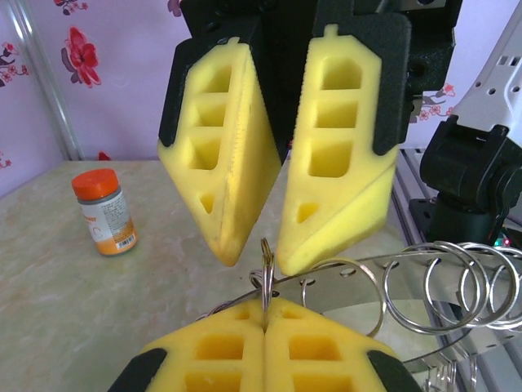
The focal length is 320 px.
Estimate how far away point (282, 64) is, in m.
0.122
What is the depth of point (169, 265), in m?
0.408
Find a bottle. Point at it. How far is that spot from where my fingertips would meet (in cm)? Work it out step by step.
Where the fingertips would meet: pixel (264, 296), depth ≈ 9.5 cm
Bottle: pixel (96, 188), depth ≈ 38.3 cm
Forward = object depth − fingertip depth = 38.3 − 9.5 = 28.8 cm
Right of the fingertips ≈ -19.8 cm
Down from the fingertips ≈ -3.9 cm
Total distance = √(forward² + right² + down²) = √(28.8² + (-19.8)² + (-3.9)²) = 35.2 cm
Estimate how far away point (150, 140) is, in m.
0.757
